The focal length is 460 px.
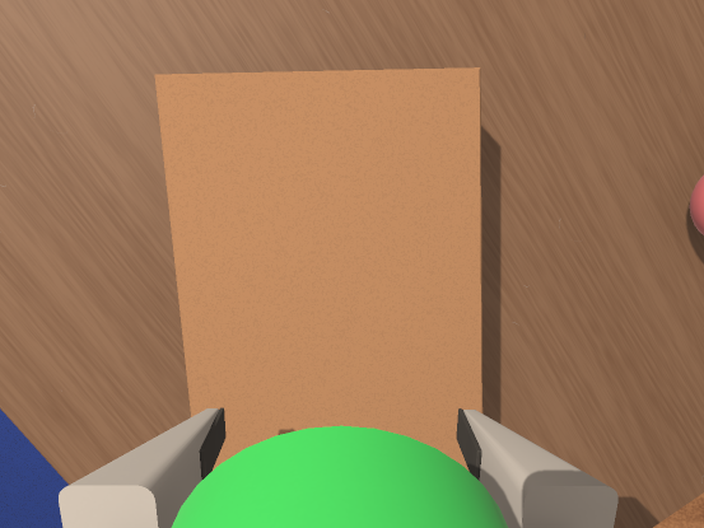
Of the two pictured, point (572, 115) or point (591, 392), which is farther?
point (591, 392)

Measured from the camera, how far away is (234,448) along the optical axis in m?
0.178

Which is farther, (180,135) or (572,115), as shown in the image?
(572,115)

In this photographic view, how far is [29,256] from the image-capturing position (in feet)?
0.638

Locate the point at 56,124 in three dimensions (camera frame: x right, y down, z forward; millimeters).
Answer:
(-121, -57, 189)

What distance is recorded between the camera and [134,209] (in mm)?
197

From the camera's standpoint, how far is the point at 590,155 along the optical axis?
0.217m

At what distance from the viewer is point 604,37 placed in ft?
0.688

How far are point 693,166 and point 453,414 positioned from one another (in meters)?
0.168

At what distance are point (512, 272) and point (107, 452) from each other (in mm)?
206

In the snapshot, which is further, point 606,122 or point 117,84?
point 606,122

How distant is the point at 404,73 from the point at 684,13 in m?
0.149

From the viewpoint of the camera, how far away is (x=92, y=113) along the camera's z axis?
0.623 feet

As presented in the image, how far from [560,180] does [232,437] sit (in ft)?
0.602

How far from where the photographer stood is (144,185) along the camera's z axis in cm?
19.6

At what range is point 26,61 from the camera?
0.606ft

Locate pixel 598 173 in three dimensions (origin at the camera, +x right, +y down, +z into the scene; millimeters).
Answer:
(117, -43, 218)
